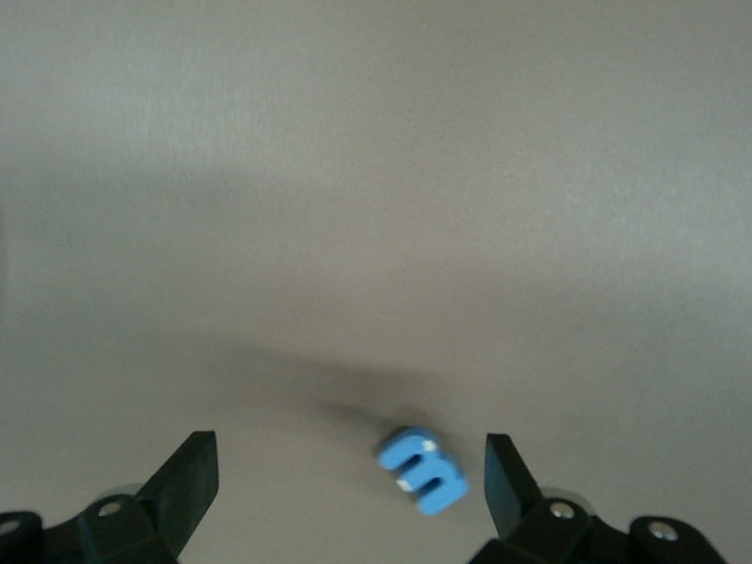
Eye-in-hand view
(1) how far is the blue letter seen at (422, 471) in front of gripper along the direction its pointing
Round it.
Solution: 0.03 metres
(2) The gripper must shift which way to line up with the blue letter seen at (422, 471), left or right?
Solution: Right
